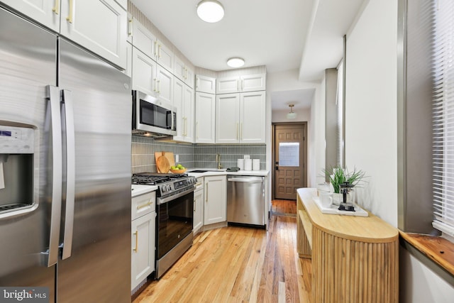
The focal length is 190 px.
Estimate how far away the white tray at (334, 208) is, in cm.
134.3
